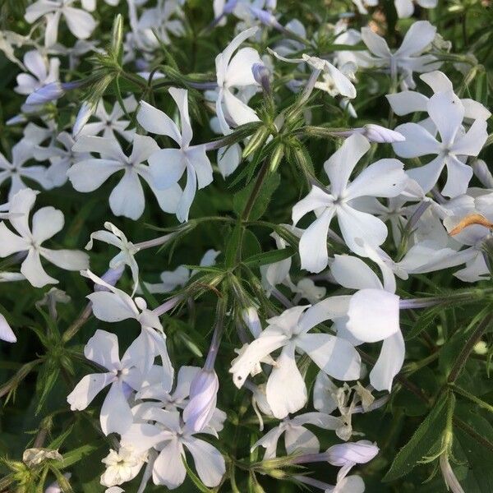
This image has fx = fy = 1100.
1. Which is farther out, point (464,0) or the flower petal @ (286,385)? Reply in plain English.
That would be point (464,0).
2. Assess if the green leaf @ (419,442) is at a larger distance from the camera than the white flower @ (373,313). Write 1 for yes and 0 for no.
1
3. Can you tell how far the flower bud @ (201,399) is from the camera? No need to be exact. Reply in plain English.
I'd say 25 centimetres.
4. Which sits in front relative to the camera, point (173,419) or point (361,319)? Reply in plain English.
Going with point (361,319).
5. Could you estimate how far the green stem @ (469,347) is from the camera? No need to be exact. Reply in plain English.
Depth: 27 centimetres.
6. dist the flower bud @ (201,399) to the flower petal @ (286,385)? No need to be exact. Reply in plain English.
It comes to 2 centimetres.
